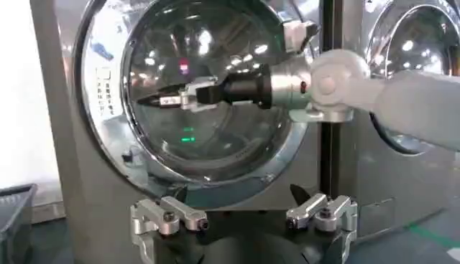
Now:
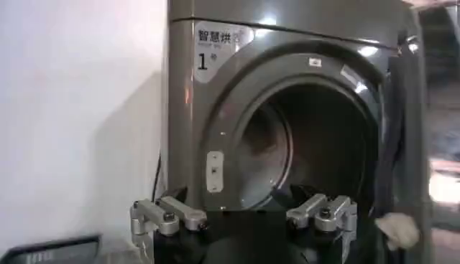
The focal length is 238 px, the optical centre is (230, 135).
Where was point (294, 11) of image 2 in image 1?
out of view
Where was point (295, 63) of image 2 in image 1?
out of view
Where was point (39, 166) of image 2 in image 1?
out of view
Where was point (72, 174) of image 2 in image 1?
out of view
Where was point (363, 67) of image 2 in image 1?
out of view
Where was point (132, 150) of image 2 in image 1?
hidden
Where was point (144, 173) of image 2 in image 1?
hidden
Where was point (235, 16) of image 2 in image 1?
out of view
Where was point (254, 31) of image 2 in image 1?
out of view
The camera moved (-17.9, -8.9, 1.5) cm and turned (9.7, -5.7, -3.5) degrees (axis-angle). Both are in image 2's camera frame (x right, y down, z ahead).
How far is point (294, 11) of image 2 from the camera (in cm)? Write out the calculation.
Same point in image 1: out of view, so can't triangulate
Depth ≈ 52.5 cm
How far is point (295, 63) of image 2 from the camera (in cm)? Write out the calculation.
Same point in image 1: out of view, so can't triangulate
Depth ≈ 54.2 cm
